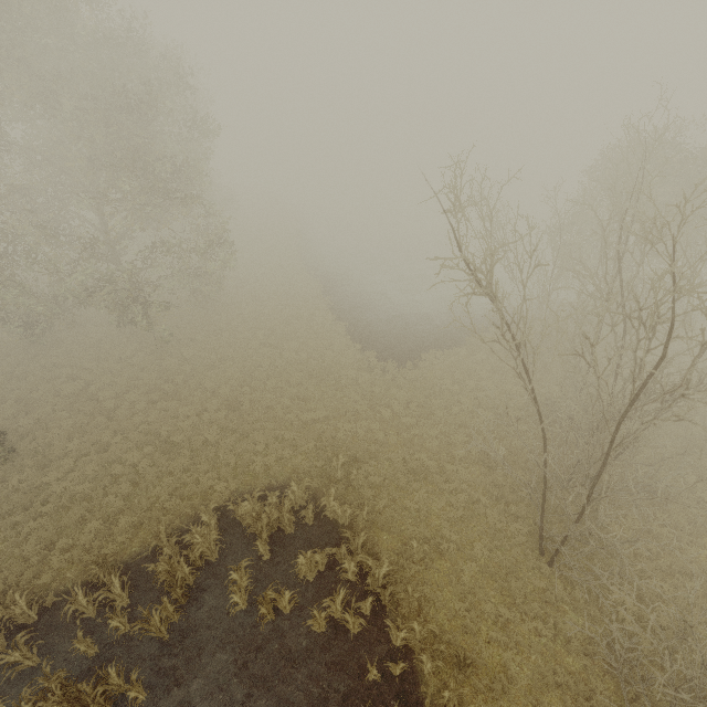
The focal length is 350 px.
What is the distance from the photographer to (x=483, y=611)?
10.9 m

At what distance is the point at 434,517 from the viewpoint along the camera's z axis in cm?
1347

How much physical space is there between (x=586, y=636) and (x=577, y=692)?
63.1 inches

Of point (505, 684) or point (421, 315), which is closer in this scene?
point (505, 684)

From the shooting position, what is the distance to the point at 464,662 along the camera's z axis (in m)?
9.23

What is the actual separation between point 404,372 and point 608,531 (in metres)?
11.0

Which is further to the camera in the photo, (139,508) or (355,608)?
(139,508)

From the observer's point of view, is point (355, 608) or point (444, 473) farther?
point (444, 473)

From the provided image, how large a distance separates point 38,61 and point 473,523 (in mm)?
28320

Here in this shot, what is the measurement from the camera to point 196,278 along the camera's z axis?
78.2 ft

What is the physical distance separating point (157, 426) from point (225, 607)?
29.4 feet

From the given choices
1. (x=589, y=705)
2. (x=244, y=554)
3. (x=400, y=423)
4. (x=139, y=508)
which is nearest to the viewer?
(x=589, y=705)

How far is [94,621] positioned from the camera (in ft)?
35.9

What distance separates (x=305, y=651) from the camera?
404 inches

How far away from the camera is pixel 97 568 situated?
11094 millimetres

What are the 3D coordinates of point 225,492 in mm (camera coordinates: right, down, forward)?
(-5124, 5567, 14195)

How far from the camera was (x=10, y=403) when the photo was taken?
18.4 m

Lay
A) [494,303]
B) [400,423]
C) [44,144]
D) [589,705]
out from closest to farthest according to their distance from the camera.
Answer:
1. [494,303]
2. [589,705]
3. [400,423]
4. [44,144]

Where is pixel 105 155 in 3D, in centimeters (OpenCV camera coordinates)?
(-1154, -923, 1645)

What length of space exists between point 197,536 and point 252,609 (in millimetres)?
2862

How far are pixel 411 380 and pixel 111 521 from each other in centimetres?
1482

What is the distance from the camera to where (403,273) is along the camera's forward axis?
32969 mm

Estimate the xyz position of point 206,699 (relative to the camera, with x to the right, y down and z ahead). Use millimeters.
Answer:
(-3954, 9284, 9477)
